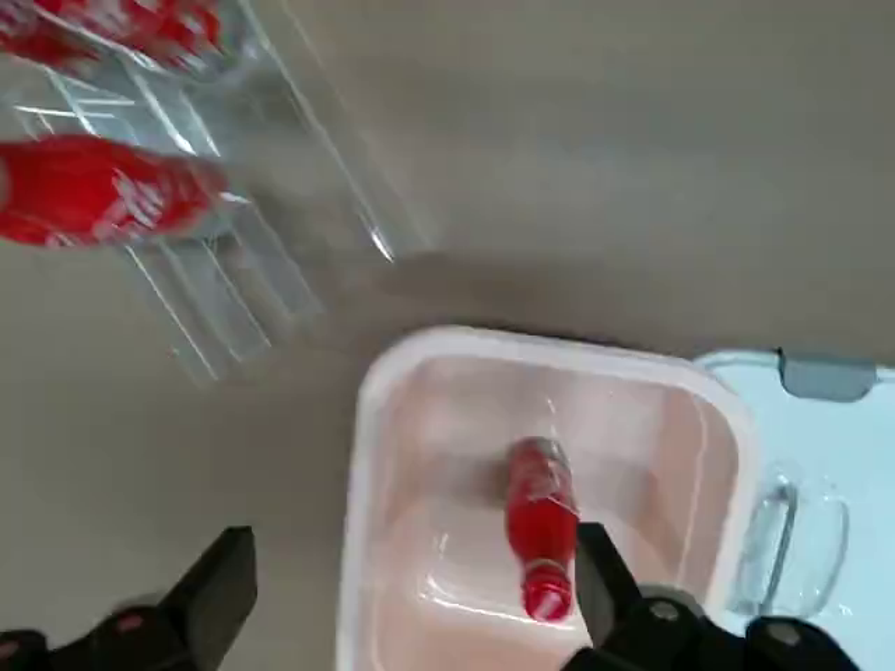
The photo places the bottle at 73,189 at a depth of 24 cm.
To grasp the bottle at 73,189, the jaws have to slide left.
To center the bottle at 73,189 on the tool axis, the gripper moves 16 cm to the left and 11 cm up.
